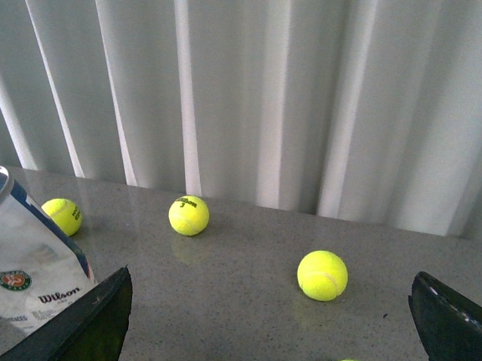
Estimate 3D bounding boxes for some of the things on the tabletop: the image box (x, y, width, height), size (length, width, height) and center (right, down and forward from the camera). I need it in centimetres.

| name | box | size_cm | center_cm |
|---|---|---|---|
| yellow tennis ball | [297, 251, 51, 50] | [6.2, 4.2, 6.3] | [10.7, 13.8, 44.3] |

